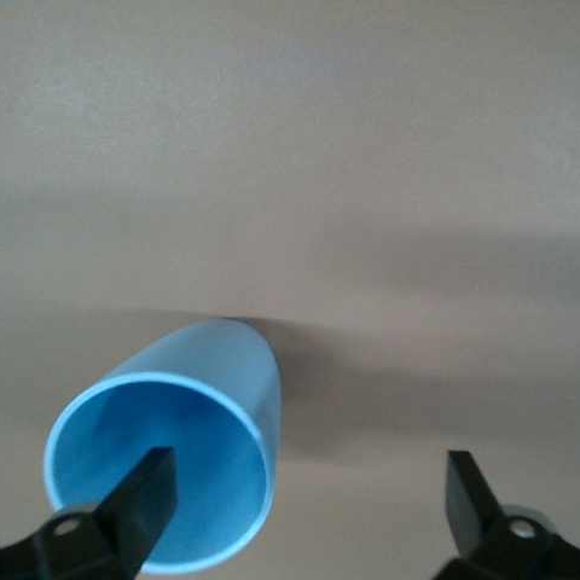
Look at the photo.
Measured left/right from the fingertips, the sky-blue cup sits 73 mm to the left.
The approach-axis offset between the TCP and the sky-blue cup is 86 mm.
